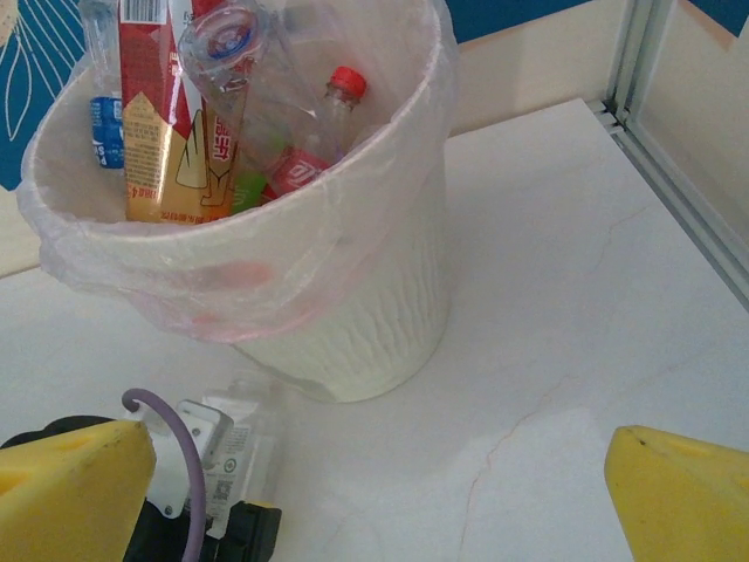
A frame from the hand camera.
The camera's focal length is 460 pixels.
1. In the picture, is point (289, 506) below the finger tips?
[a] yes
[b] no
a
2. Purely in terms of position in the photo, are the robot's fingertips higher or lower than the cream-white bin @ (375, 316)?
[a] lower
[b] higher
a
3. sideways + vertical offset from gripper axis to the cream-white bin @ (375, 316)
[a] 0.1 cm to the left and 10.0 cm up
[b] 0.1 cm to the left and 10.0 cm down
b
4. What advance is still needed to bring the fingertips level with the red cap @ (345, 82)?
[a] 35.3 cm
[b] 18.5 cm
a
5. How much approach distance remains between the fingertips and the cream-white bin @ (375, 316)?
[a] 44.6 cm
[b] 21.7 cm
b
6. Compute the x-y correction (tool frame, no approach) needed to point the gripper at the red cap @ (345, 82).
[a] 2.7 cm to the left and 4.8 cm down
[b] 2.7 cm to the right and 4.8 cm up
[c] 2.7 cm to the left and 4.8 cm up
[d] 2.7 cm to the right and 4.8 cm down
c
